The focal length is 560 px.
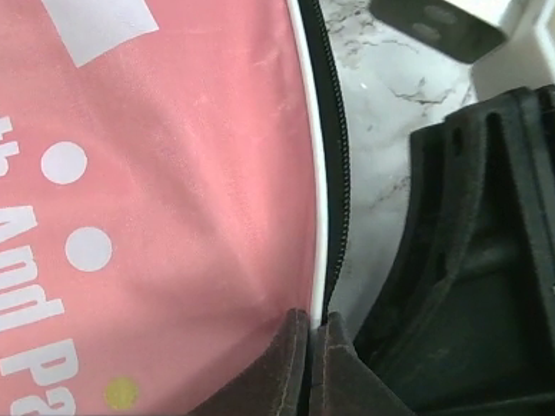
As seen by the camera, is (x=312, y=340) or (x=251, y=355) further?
(x=251, y=355)

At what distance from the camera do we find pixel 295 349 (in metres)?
0.11

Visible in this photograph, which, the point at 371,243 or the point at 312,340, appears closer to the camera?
the point at 312,340

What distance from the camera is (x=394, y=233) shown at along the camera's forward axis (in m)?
0.24

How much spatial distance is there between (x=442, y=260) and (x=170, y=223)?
0.07 metres

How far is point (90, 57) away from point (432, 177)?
101 millimetres

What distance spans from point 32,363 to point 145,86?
76 mm

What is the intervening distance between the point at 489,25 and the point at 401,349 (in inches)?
3.54

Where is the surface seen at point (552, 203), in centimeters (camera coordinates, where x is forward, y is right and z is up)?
(13.1, 6.7, 0.1)

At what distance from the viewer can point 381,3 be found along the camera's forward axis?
0.17m

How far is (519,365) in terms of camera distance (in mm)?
140

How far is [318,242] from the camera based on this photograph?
140 millimetres

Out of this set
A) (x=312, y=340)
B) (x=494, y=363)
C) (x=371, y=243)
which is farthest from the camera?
(x=371, y=243)

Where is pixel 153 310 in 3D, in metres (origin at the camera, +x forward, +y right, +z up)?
(0.147, -0.032, -0.027)

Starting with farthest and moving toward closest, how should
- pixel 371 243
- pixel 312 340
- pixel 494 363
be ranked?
pixel 371 243 > pixel 494 363 > pixel 312 340

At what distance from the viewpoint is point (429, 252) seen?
14.7 cm

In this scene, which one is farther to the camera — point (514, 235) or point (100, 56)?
point (100, 56)

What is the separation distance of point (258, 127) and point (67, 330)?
7.1 centimetres

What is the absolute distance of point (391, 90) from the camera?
25.4 cm

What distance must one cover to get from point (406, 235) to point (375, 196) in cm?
6.6

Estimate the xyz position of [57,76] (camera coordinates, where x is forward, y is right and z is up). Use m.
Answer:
(0.156, -0.057, 0.034)

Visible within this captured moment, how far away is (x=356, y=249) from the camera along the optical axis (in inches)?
9.10

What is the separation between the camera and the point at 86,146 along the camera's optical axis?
0.15 m
